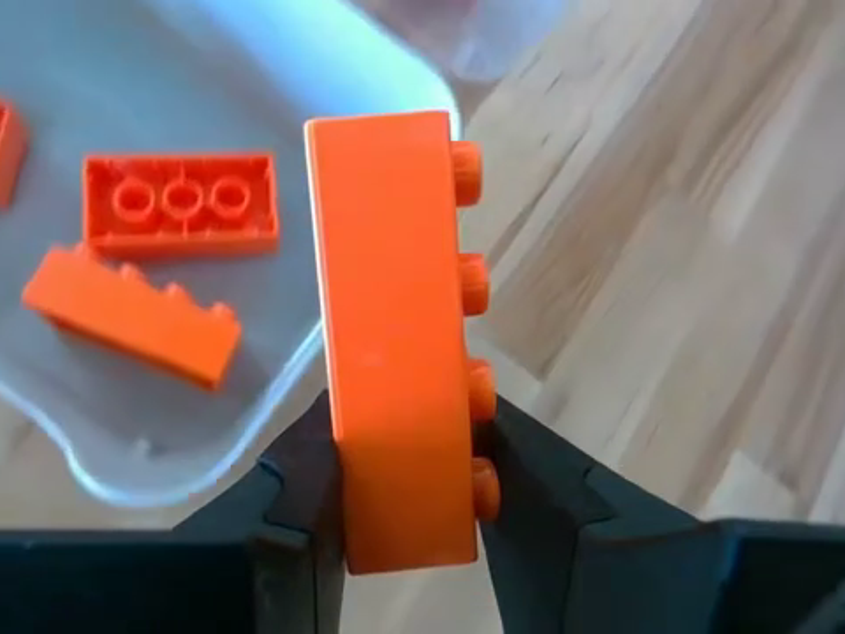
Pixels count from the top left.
**What is the longest dimension of the orange-red block?
A: 2.6 inches
B: 1.2 inches
C: 0.6 inches**
A

**Could a parallel gripper set to 0.32 inches close around the orange-red block?
A: No
B: Yes**
A

**Give me the depth of the orange-red block.
A: 13.7 inches
B: 5.3 inches
C: 3.3 inches
D: 8.5 inches**
C

